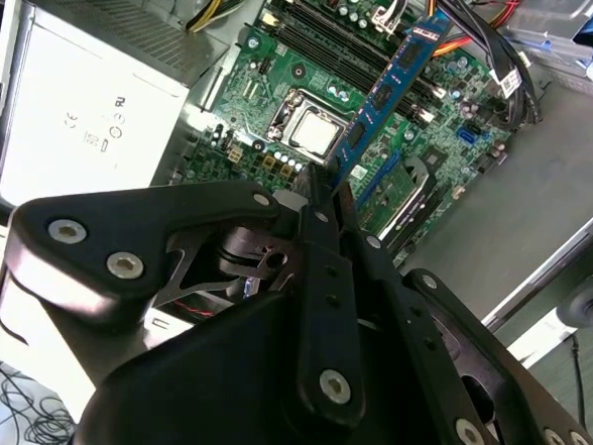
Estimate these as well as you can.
- Quick one: depth of the point at (125,268)?
- About 7.1 cm.
- How much distance separates the camera from the point at (297,344)?
- Maybe 7.1 cm.
- I need to know if the point at (246,125) is closer than 20 cm to the camera.
- No
- Based on this photo, what's the distance between the point at (299,182) and the point at (246,125)?
- They're about 21.0 cm apart.
- I'm trying to figure out if the point at (455,408) or the point at (572,124) is closer to the camera. Which?
- I'd say the point at (455,408).
